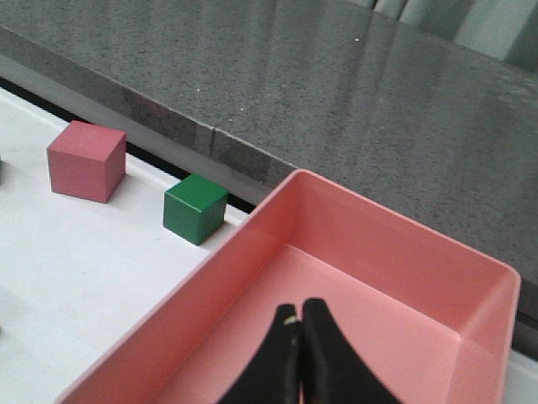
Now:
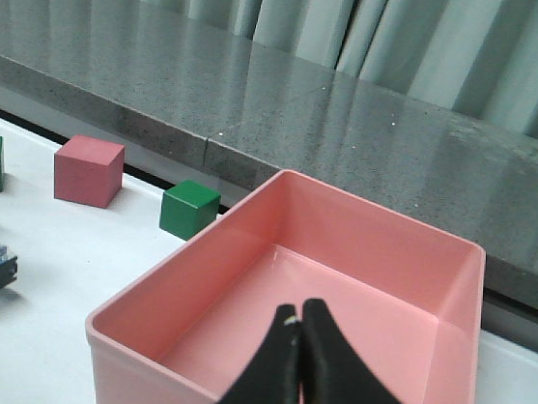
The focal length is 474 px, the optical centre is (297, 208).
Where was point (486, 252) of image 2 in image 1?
[521, 277]
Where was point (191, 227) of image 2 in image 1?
[196, 229]
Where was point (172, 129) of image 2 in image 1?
[176, 114]
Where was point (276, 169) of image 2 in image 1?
[290, 168]
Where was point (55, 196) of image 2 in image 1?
[52, 190]
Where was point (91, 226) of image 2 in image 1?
[90, 227]
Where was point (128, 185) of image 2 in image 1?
[133, 170]
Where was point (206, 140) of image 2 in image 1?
[212, 130]
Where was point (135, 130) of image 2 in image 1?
[138, 113]
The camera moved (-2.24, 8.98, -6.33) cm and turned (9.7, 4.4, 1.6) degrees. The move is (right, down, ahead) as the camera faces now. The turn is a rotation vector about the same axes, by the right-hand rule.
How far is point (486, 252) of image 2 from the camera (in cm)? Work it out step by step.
Match in image 1: (521, 277)
Lens distortion: small
With the camera's turn undone = (521, 277) rotated by (-9.7, -4.4, -1.6) degrees = (488, 352)
Parallax in y = 352 - 252 = 100 px
Pixels from centre = 352 - 208 = 144 px
Depth = (focal length × move down - pixels from centre × move ahead) / parallax = (474 × 8.98 - 144 × (-6.33)) / 100 = (4256.52 - (-911.52)) / 100 = 5168.04 / 100 = 51.7 cm
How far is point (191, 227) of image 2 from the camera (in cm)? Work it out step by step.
Match in image 1: (196, 229)
Lens distortion: small
With the camera's turn undone = (196, 229) rotated by (-9.7, -4.4, -1.6) degrees = (156, 316)
Parallax in y = 316 - 227 = 89 px
Pixels from centre = 316 - 208 = 108 px
Depth = (focal length × move down - pixels from centre × move ahead) / parallax = (474 × 8.98 - 108 × (-6.33)) / 89 = (4256.52 - (-683.64)) / 89 = 4940.16 / 89 = 55.5 cm
